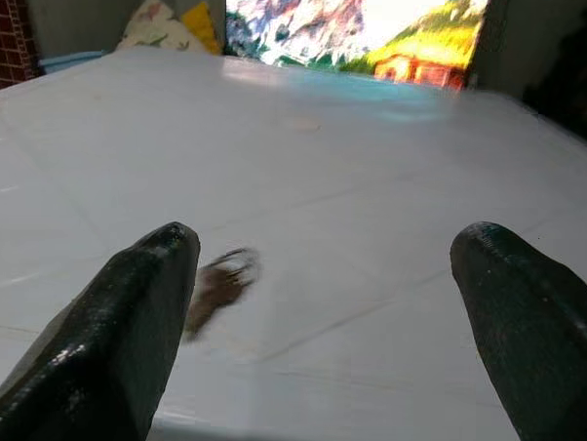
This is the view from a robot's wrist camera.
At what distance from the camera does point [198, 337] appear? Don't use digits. nineteen centimetres
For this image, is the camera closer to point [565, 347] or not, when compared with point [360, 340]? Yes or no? yes
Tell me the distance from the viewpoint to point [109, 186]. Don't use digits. thirty-one centimetres
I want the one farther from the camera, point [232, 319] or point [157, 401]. point [232, 319]
